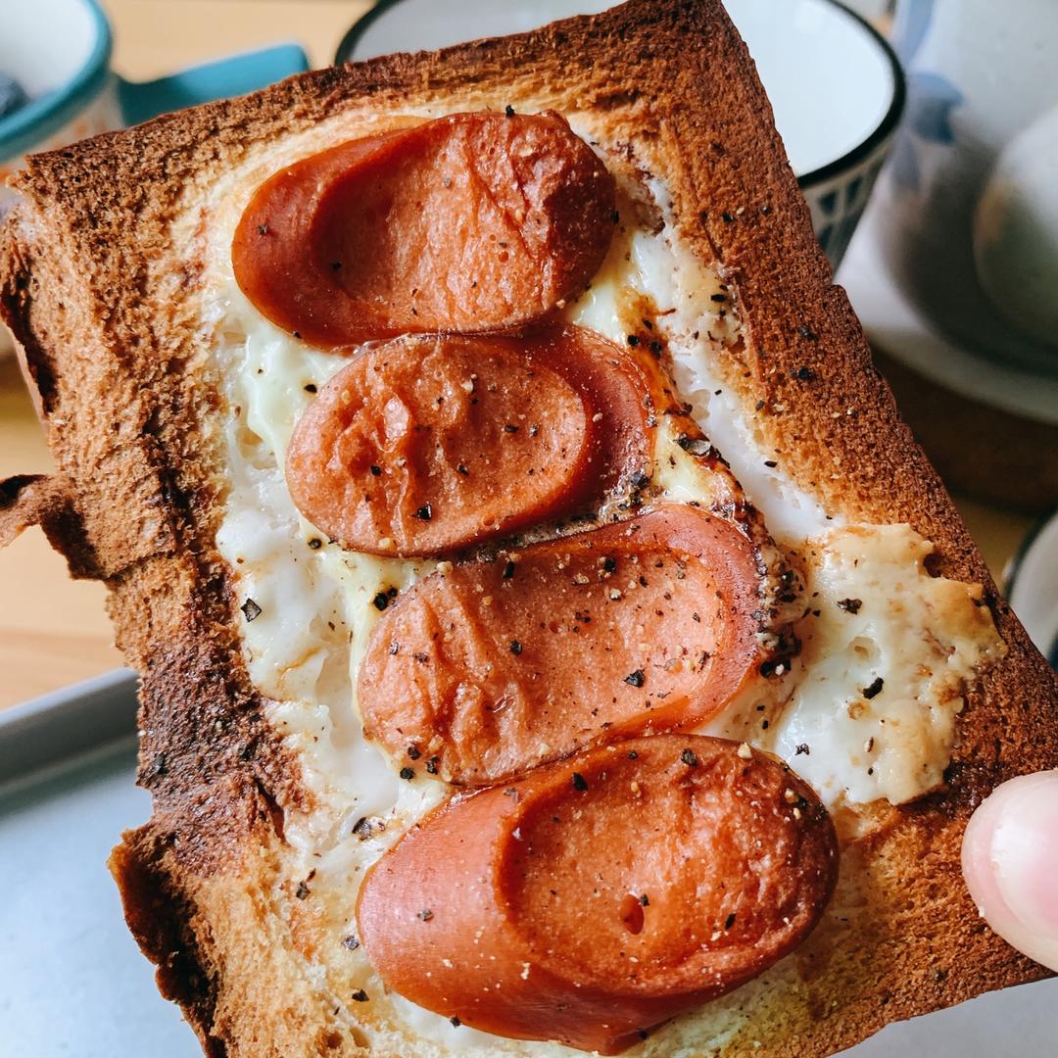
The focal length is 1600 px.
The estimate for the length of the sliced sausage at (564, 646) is 51 mm.
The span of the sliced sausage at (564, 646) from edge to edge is 25 mm.
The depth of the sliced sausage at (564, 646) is 198 mm.
